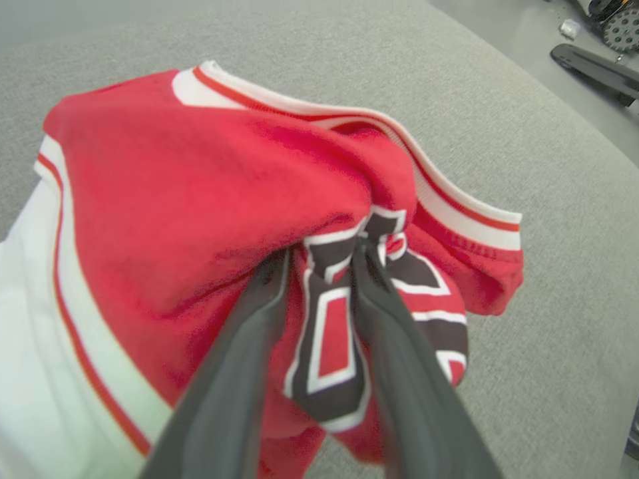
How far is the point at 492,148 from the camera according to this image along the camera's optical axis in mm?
288

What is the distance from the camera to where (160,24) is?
0.847ft

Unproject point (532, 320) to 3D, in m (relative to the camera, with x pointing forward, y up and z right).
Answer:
(0.211, -0.052, 0.137)

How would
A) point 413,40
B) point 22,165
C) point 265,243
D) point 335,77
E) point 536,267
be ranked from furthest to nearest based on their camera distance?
point 413,40
point 335,77
point 536,267
point 22,165
point 265,243

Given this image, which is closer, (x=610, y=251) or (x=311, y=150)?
(x=311, y=150)

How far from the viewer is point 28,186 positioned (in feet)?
0.507

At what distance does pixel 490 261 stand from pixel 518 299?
101 mm

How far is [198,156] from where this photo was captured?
0.317ft

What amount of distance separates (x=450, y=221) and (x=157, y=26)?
0.282m

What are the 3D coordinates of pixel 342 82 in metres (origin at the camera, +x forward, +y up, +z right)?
(0.271, 0.133, 0.020)

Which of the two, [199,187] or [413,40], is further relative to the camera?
[413,40]

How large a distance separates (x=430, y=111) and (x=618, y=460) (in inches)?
10.84

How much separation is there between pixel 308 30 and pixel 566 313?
325 mm

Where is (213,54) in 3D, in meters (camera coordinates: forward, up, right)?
(0.249, 0.147, -0.084)

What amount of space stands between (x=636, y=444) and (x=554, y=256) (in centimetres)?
12.8

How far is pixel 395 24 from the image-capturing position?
0.367 m

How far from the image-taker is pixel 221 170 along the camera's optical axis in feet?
0.309

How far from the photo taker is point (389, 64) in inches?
12.28

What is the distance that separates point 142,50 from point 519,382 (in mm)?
339

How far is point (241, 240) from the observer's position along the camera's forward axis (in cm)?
8.6

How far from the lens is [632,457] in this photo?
193mm

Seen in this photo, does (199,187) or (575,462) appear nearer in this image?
(199,187)

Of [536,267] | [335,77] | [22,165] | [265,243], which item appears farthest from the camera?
[335,77]
